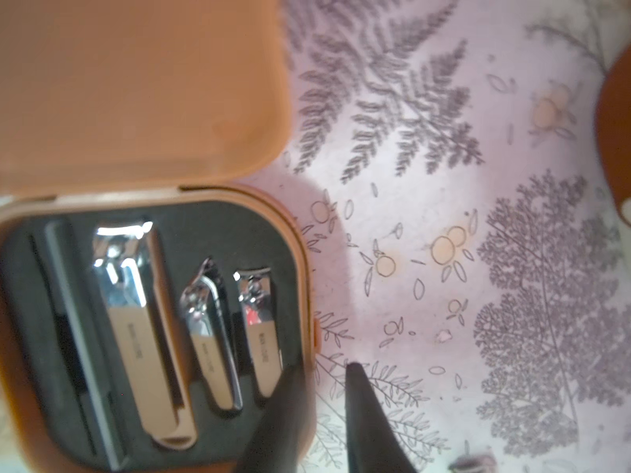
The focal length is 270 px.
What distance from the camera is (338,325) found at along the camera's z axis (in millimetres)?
113

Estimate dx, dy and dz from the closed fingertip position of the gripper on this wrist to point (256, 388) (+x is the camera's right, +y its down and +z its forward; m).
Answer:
(-0.026, 0.009, 0.014)

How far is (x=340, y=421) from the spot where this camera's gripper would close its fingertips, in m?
0.043

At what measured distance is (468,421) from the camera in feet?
0.418

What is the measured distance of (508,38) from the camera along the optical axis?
0.303 feet

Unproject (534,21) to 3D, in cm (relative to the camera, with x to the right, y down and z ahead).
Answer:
(7.8, -7.1, 9.2)

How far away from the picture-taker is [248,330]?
0.103m

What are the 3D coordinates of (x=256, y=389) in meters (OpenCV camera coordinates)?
(-0.024, 0.059, 0.110)

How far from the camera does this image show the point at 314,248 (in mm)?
105

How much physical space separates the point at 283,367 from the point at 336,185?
0.233ft

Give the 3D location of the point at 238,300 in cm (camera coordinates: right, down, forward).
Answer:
(-2.9, 2.2, 10.1)

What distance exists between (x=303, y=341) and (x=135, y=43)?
11.0 cm

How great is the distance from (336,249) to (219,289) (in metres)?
0.046

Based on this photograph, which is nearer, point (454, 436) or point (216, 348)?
point (216, 348)

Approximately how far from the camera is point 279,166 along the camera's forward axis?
9.7cm

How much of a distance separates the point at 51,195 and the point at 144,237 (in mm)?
28

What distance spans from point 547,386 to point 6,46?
0.238 m

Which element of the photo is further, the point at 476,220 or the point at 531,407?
the point at 531,407

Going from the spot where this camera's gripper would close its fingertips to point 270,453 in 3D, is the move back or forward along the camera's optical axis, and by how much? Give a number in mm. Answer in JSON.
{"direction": "back", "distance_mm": 35}

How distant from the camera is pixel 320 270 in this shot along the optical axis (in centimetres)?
10.7

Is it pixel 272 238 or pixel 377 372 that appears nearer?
pixel 272 238

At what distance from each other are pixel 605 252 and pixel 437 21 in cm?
11.5

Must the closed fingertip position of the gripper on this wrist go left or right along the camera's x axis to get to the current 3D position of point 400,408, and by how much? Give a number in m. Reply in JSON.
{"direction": "right", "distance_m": 0.037}

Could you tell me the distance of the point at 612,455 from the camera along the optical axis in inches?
5.39

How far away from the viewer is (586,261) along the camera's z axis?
0.113 metres
